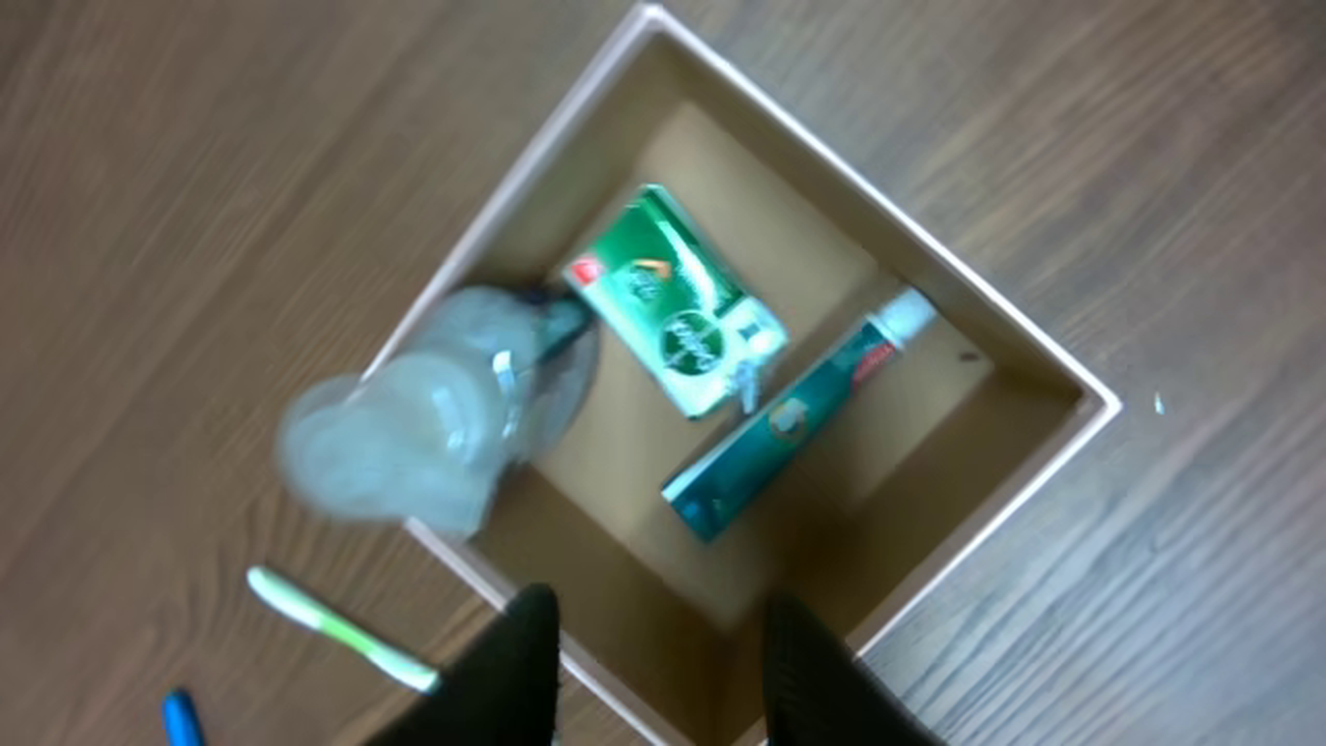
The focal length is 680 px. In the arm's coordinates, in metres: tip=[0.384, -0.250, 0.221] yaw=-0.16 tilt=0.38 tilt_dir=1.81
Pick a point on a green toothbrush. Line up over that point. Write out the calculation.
Green toothbrush: pixel (286, 599)
Where the gripper would land: (737, 399)
Offset right in the image ≈ -0.239 m
Offset up in the image ≈ -0.118 m
Image right, in the arm's axes = (cos(yaw), sin(yaw)) = (cos(-0.16), sin(-0.16)) = (0.987, -0.159)
Image up, in the arm's axes = (-sin(yaw), cos(yaw)) = (0.159, 0.987)
Move = offset right * image right + offset up * image up = -0.239 * (0.987, -0.159) + (-0.118) * (0.159, 0.987) = (-0.255, -0.078) m
New position = tip + move = (0.384, -0.250) + (-0.255, -0.078) = (0.129, -0.328) m
Length of the move = sqrt((-0.255)^2 + (-0.078)^2) = 0.267 m
Lined up before the move (within 0.02 m)? 0.267 >= 0.02, so no
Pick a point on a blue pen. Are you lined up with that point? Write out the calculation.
Blue pen: pixel (177, 705)
Where the gripper would land: (737, 399)
Offset right in the image ≈ -0.316 m
Offset up in the image ≈ -0.189 m
Image right, in the arm's axes = (cos(yaw), sin(yaw)) = (cos(-0.16), sin(-0.16)) = (0.987, -0.159)
Image up, in the arm's axes = (-sin(yaw), cos(yaw)) = (0.159, 0.987)
Move = offset right * image right + offset up * image up = -0.316 * (0.987, -0.159) + (-0.189) * (0.159, 0.987) = (-0.342, -0.136) m
New position = tip + move = (0.384, -0.250) + (-0.342, -0.136) = (0.042, -0.386) m
Length of the move = sqrt((-0.342)^2 + (-0.136)^2) = 0.368 m
Lined up (within 0.02 m)? 0.368 >= 0.02, so no
